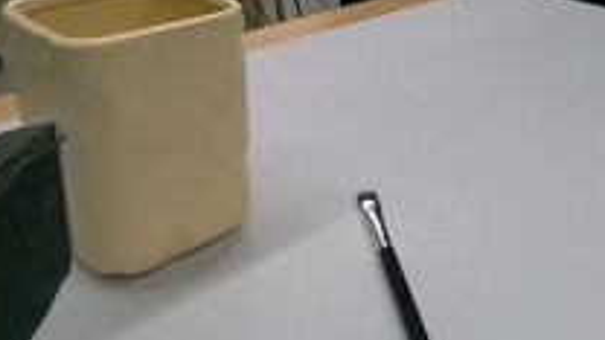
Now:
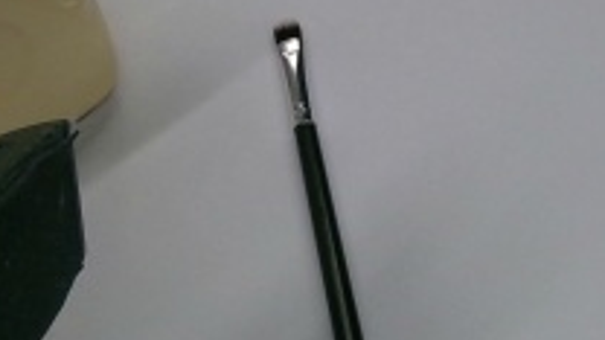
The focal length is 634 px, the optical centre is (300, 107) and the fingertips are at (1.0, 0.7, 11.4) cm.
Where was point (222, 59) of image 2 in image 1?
[317, 212]
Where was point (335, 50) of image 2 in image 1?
[401, 209]
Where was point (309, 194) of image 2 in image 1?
[394, 291]
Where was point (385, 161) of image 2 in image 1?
[446, 274]
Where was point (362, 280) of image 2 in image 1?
out of view
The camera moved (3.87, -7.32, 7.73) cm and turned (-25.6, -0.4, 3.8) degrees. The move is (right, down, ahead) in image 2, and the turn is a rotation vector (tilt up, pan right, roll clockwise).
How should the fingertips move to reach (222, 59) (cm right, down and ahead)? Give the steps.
Match in image 1: (317, 212)
Lens distortion: small
Without the rotation = (317, 212) rotated by (25.6, 0.4, -3.8) degrees = (319, -79)
Disparity in y = -79 - 59 = -138 px
Pixels from centre = -79 - 107 = -186 px
Depth = (focal length * move down - pixels from centre * move ahead) / disparity = (634 * (-7.32) - (-186) * 7.73) / (-138) = (-4640.88 - (-1437.78)) / (-138) = -3203.1 / (-138) = 23.2 cm
Right of the camera = (x - centre x) * depth / focal length = (222 - 300) * 23.2 / 634 = -2.9 cm
Down from the camera = (y - centre y) * depth / focal length = (59 - 107) * 23.2 / 634 = -1.8 cm
From the fingertips = (right, down, depth) - fingertips = (-2.9, -1.8, 23.2) - (1.0, 0.7, 11.4) = (-3.9, -2.5, 11.8) cm
Would closing now pinch that exact spot? no
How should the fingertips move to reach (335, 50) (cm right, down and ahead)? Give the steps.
Match in image 1: (401, 209)
Lens distortion: small
Without the rotation = (401, 209) rotated by (25.6, 0.4, -3.8) degrees = (406, -88)
Disparity in y = -88 - 50 = -138 px
Pixels from centre = -88 - 107 = -195 px
Depth = (focal length * move down - pixels from centre * move ahead) / disparity = (634 * (-7.32) - (-195) * 7.73) / (-138) = (-4640.88 - (-1507.35)) / (-138) = -3133.53 / (-138) = 22.7 cm
Right of the camera = (x - centre x) * depth / focal length = (335 - 300) * 22.7 / 634 = 1.3 cm
Down from the camera = (y - centre y) * depth / focal length = (50 - 107) * 22.7 / 634 = -2.0 cm
From the fingertips = (right, down, depth) - fingertips = (1.3, -2.0, 22.7) - (1.0, 0.7, 11.4) = (0.3, -2.7, 11.3) cm
Would closing now pinch that exact spot? no
